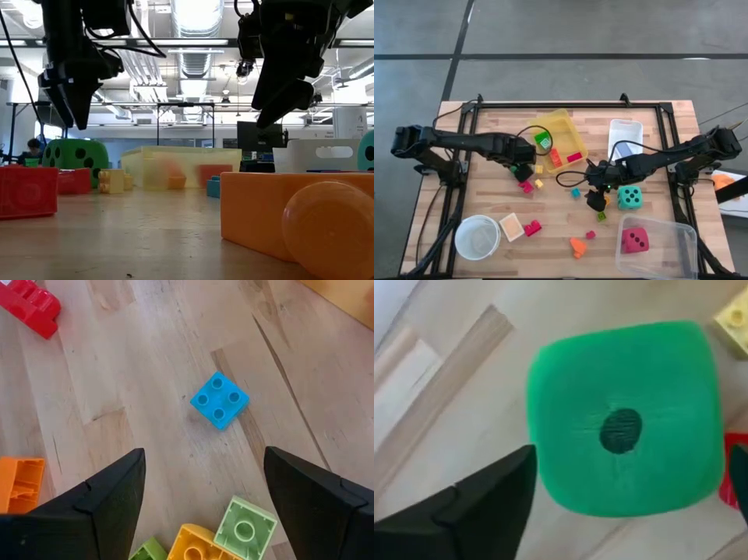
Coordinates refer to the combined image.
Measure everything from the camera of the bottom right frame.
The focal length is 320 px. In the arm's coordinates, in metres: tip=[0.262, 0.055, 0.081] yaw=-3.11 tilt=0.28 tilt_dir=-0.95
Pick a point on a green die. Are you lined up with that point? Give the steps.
Green die: pixel (623, 421)
Spot straight below the gripper: (639, 443)
Offset right in the image ≈ -0.007 m
Offset up in the image ≈ 0.008 m
Image right, in the arm's axes = (cos(yaw), sin(yaw)) = (cos(-3.11), sin(-3.11)) = (-1.000, -0.032)
Image up, in the arm's axes = (-sin(yaw), cos(yaw)) = (0.032, -1.000)
Move = offset right × image right + offset up × image up = -0.007 × (-1.000, -0.032) + 0.008 × (0.032, -1.000) = (0.007, -0.008) m
Goal = tip + move = (0.262, 0.055) + (0.007, -0.008) = (0.269, 0.047) m
Length of the move = √(0.007² + (-0.008)²) = 0.011 m
Lined up (within 0.02 m)? 0.011 < 0.02, so yes
